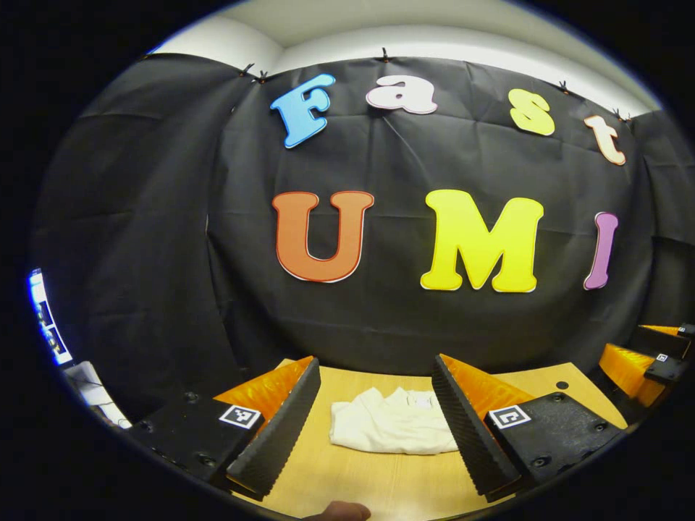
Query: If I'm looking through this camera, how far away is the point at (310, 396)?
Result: About 4.4 inches
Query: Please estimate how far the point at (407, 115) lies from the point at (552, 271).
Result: About 25.6 inches
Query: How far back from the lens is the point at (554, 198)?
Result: About 16.6 inches
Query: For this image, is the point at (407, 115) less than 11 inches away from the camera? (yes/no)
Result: No
